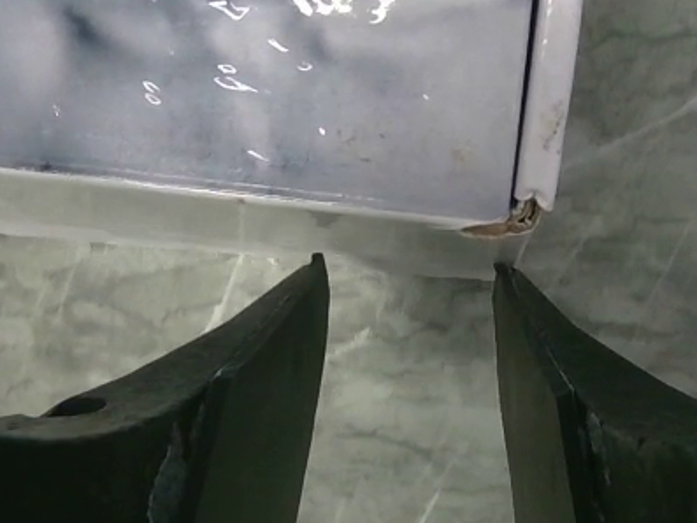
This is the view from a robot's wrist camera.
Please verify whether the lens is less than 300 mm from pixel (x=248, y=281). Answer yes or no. yes
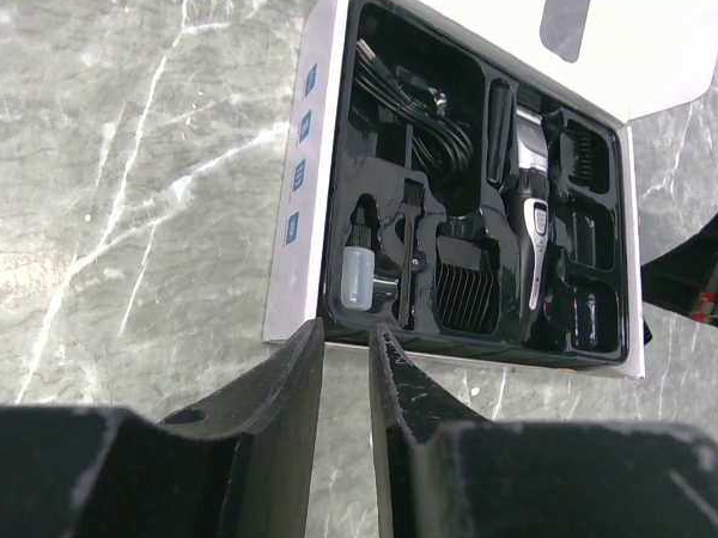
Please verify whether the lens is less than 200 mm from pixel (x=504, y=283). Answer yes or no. no
